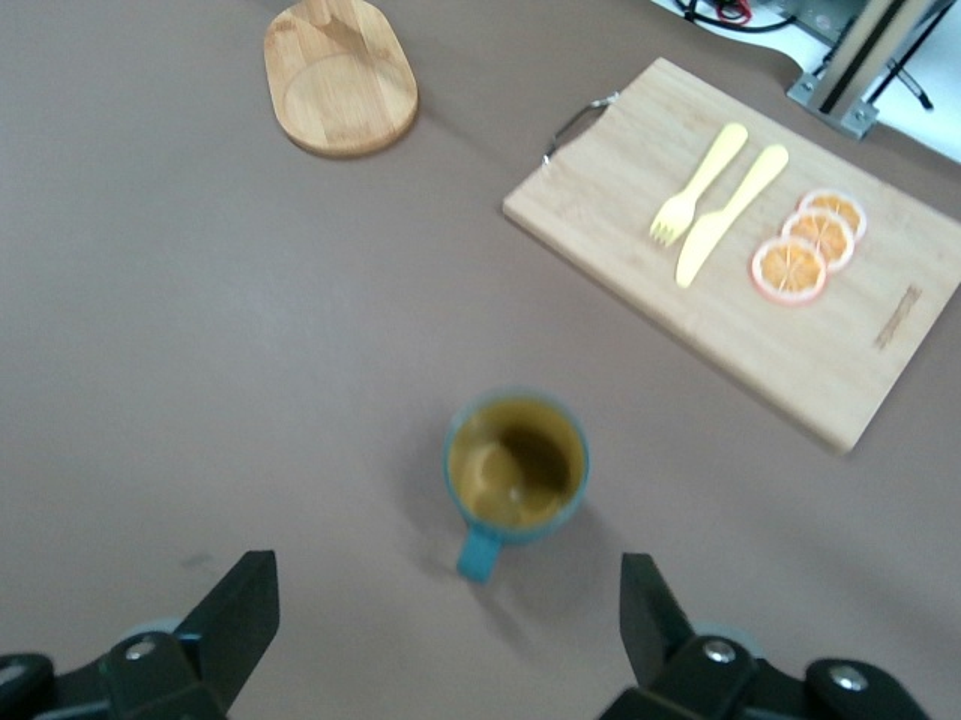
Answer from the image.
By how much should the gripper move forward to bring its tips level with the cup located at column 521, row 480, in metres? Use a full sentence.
Projected onto the approach axis, the distance from the fingertips to the cup located at column 521, row 480 comes to 0.184 metres.

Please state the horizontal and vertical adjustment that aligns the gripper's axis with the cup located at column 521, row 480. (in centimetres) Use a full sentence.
The sideways and vertical offset from the gripper's axis to the cup located at column 521, row 480 is 3.2 centimetres to the right and 2.3 centimetres down.

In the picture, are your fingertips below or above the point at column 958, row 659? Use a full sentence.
The fingertips appear above the point at column 958, row 659 in the picture.

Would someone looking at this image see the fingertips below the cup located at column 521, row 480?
Yes.

